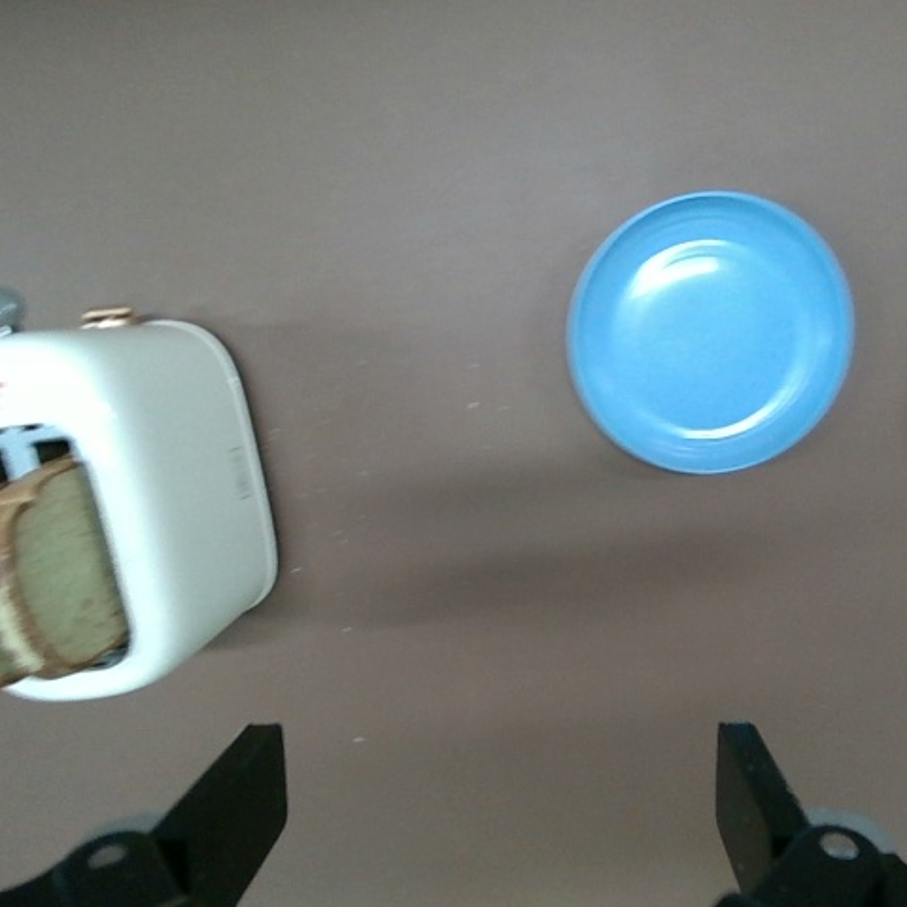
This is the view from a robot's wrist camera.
Input: Work out how much the end effector should move sideways and vertically to point at the blue plate seen at <711, 333>. I need it in cm.
Output: right 12.7 centimeters; up 12.3 centimeters
Input: Give the distance from the end effector fingertips to the toaster seen at <186, 475>. I need it in cm.
Output: 37.5 centimeters
Input: The bread seen at <36, 584>, relative to the gripper: left side or right side?
Output: left
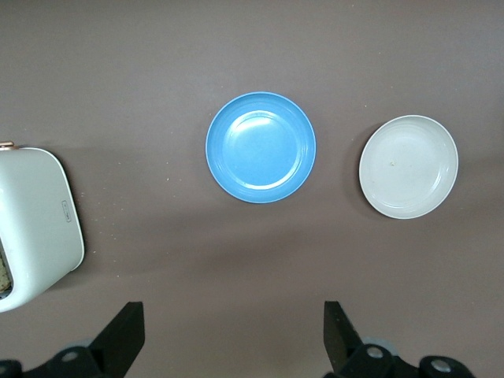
Input: Work out how much the end effector should move sideways and vertically to point at the blue plate seen at <261, 148>. I need it in cm.
Output: right 2.1 centimeters; up 10.7 centimeters
Input: Give the distance from the end effector fingertips to the toaster seen at <35, 228>. I need it in cm.
Output: 40.5 centimeters
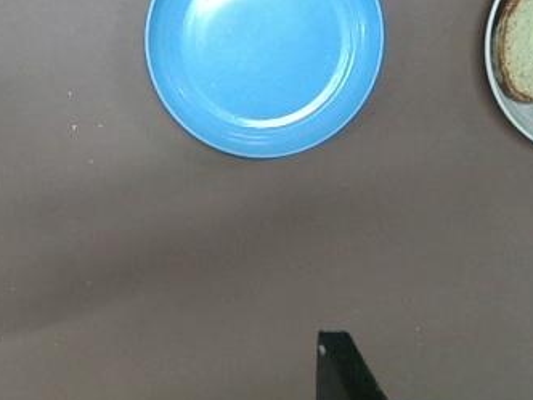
Input: Work out how much the end effector should move sideways and vertically to point at the blue plate seen at <264, 37>. I need it in cm.
Output: right 8.5 centimeters; up 9.0 centimeters
